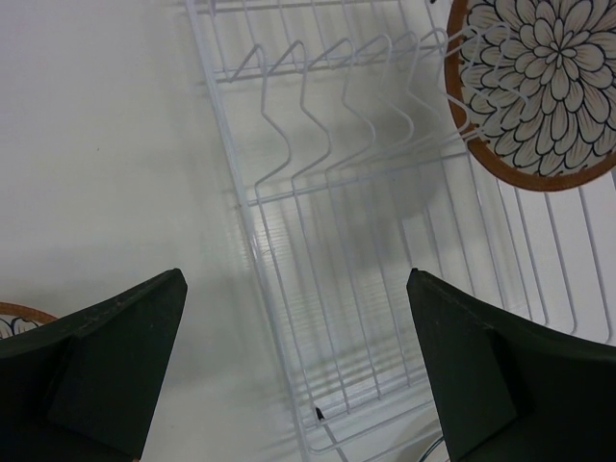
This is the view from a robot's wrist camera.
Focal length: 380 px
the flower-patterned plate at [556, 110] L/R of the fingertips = right
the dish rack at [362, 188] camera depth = 14 inches
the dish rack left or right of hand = right
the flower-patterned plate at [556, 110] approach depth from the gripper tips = 6 inches
